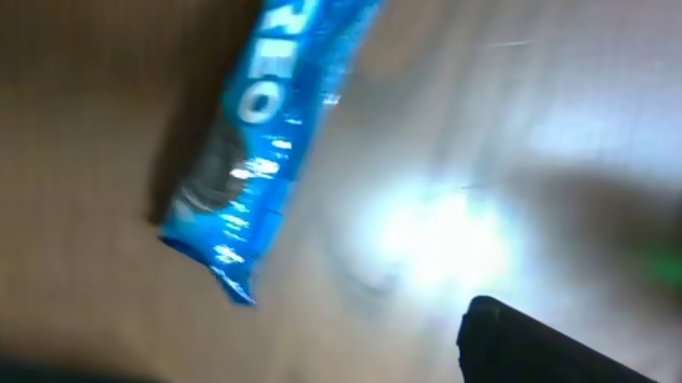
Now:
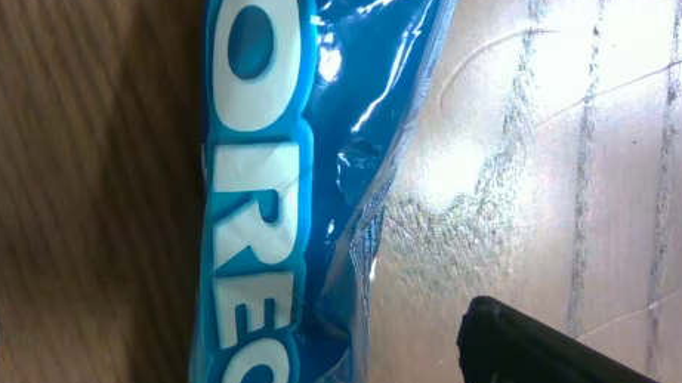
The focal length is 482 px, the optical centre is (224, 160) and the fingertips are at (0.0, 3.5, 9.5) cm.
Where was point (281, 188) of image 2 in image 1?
out of view
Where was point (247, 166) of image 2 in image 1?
out of view
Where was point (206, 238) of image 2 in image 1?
[259, 17]
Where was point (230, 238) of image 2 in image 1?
[272, 19]
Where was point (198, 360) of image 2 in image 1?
[232, 85]
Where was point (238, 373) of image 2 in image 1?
[250, 96]
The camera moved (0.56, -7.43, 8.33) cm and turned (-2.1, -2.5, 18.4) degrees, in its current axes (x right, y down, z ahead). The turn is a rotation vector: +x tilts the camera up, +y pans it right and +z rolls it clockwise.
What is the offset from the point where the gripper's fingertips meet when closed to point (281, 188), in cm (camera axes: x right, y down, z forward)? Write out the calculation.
Match in image 1: out of view, so can't triangulate
Estimated depth: about 8.1 cm
Right of the camera = (x - centre x) * depth / focal length = (281 - 224) * 8.1 / 482 = 1.0 cm
Down from the camera = (y - centre y) * depth / focal length = (188 - 160) * 8.1 / 482 = 0.5 cm
From the fingertips = (right, down, depth) - fingertips = (1.0, 0.5, 8.1) - (0.0, 3.5, 9.5) = (1.0, -3.0, -1.4) cm
Between the fingers? no
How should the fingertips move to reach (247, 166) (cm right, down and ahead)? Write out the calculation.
Match in image 1: out of view, so can't triangulate
Estimated depth: about 8.2 cm
Right of the camera = (x - centre x) * depth / focal length = (247 - 224) * 8.2 / 482 = 0.4 cm
Down from the camera = (y - centre y) * depth / focal length = (166 - 160) * 8.2 / 482 = 0.1 cm
From the fingertips = (right, down, depth) - fingertips = (0.4, 0.1, 8.2) - (0.0, 3.5, 9.5) = (0.4, -3.4, -1.3) cm
Between the fingers? no
